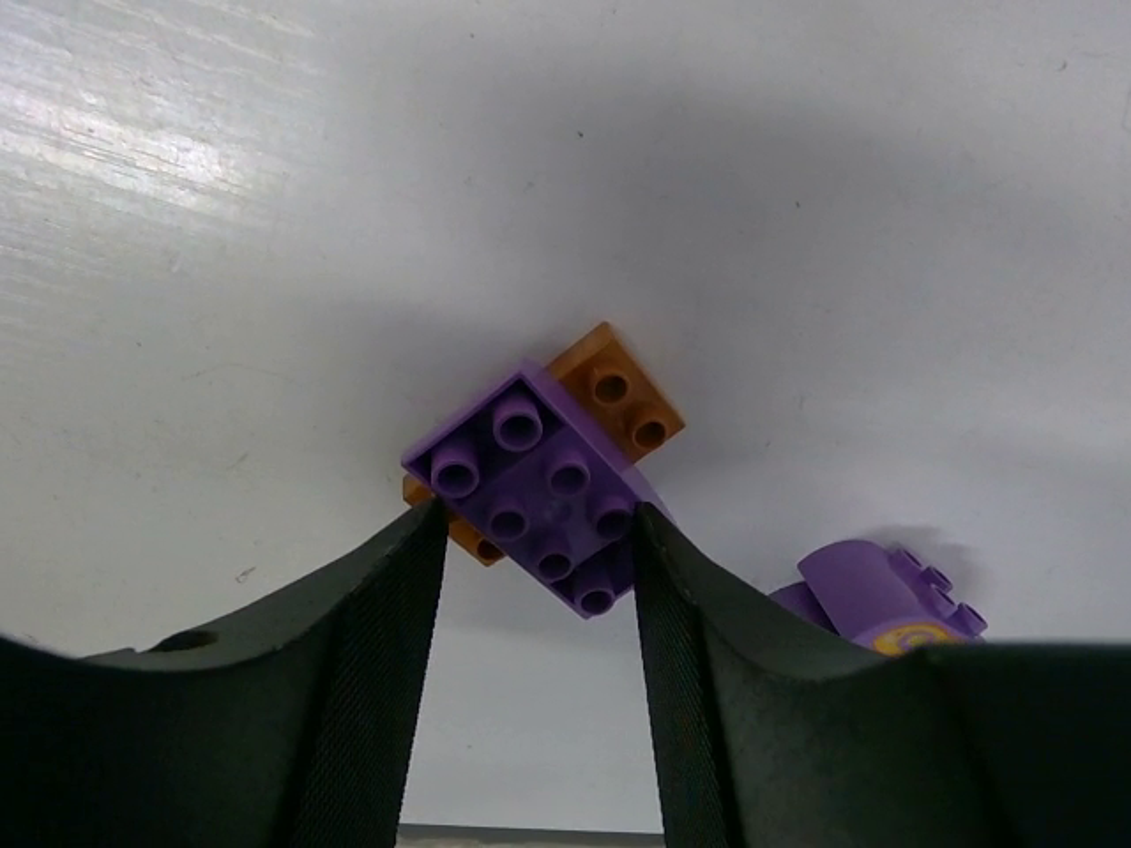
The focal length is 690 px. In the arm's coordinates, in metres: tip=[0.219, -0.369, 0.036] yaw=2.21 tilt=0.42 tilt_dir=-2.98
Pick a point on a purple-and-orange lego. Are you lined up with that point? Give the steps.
Purple-and-orange lego: at (531, 469)
Spot straight below the gripper: (535, 510)
Error right in the picture ≈ -0.002 m
Error up in the picture ≈ 0.017 m
Picture right, in the arm's axes = (cos(yaw), sin(yaw)) = (cos(2.21), sin(2.21)) = (-0.597, 0.803)
Picture up, in the arm's axes = (-sin(yaw), cos(yaw)) = (-0.803, -0.597)
Move = error right · picture right + error up · picture up = -0.002 · (-0.597, 0.803) + 0.017 · (-0.803, -0.597) = (-0.012, -0.012) m
Goal = tip + move = (0.219, -0.369) + (-0.012, -0.012) = (0.207, -0.381) m
Length of the move = √((-0.012)² + (-0.012)²) = 0.017 m
Lined up (within 0.02 m)? 0.017 < 0.02, so yes
